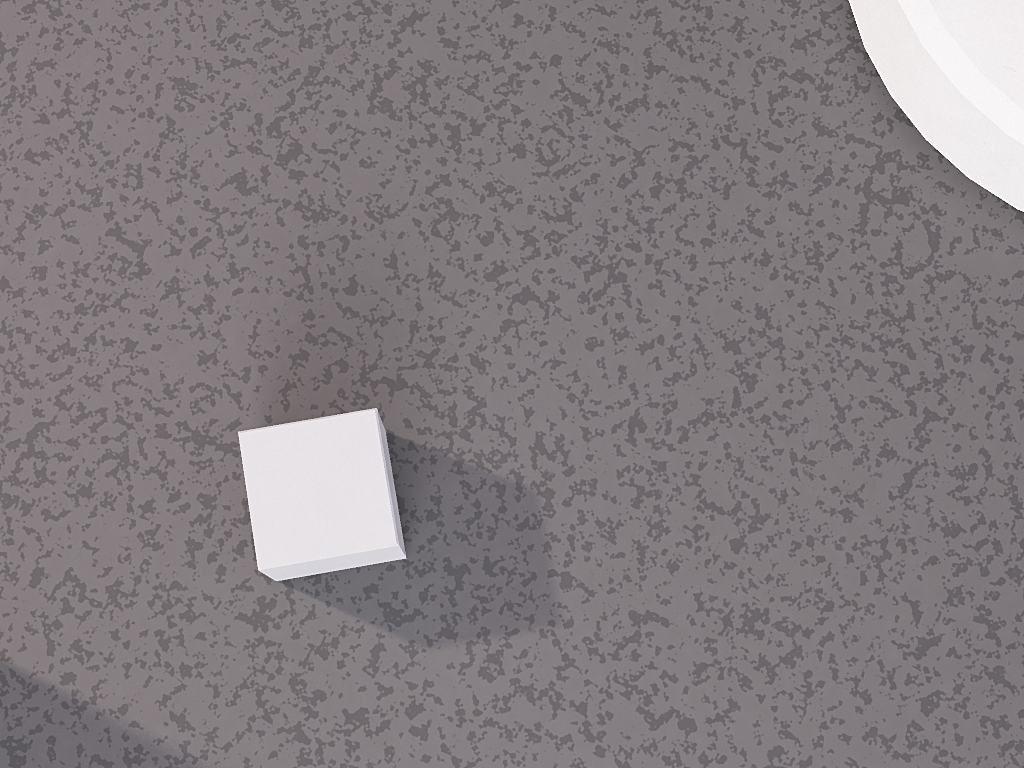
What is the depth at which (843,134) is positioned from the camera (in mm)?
359

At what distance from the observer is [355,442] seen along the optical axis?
0.316 meters

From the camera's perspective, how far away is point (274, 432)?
31.7 cm

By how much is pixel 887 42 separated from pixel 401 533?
14.5 cm

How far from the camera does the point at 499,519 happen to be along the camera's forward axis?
0.341 m

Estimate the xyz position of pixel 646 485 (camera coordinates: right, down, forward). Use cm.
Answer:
(2.8, 2.1, 34.3)

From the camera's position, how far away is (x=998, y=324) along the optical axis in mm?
351

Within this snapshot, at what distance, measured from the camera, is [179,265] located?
1.152 ft

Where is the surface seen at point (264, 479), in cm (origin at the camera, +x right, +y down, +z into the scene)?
(-4.8, 1.8, 31.5)

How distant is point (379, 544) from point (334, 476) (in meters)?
0.016

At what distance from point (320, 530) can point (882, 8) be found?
15.8 centimetres

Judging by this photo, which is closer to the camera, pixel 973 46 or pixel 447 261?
pixel 973 46

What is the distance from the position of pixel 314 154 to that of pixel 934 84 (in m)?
0.132

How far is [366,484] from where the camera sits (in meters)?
0.315

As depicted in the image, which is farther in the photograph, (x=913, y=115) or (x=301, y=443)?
(x=913, y=115)

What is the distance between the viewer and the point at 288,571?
323 mm

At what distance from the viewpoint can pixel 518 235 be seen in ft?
1.159

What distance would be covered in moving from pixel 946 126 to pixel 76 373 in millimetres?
190

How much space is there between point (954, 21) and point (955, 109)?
18 millimetres

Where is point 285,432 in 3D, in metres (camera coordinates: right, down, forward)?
(-0.044, 0.009, 0.317)
